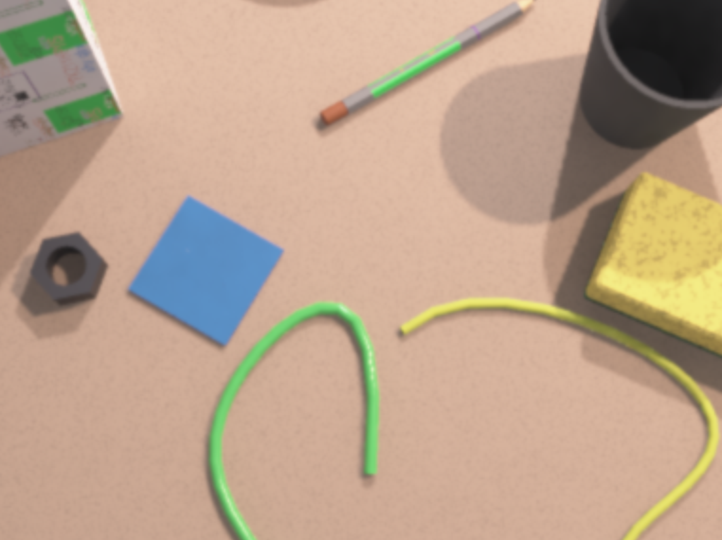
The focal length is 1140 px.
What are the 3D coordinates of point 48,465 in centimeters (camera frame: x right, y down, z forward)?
(-15.6, 9.8, 57.2)

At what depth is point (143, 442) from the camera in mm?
576

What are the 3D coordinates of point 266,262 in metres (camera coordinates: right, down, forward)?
(-0.049, -0.004, 0.595)

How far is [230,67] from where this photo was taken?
621mm

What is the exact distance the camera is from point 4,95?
1.771 ft

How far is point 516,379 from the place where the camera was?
1.935 ft

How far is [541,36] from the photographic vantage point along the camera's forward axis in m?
0.632

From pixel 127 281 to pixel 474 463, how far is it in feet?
0.663

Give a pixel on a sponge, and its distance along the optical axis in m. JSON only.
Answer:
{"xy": [703, 273], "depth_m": 0.572}

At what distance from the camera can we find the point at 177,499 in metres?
0.570

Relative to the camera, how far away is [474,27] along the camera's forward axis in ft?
2.044

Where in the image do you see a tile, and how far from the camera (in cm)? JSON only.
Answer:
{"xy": [205, 270], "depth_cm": 59.3}

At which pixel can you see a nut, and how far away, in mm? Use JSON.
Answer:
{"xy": [54, 254], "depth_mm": 583}

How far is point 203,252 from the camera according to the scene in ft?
1.951
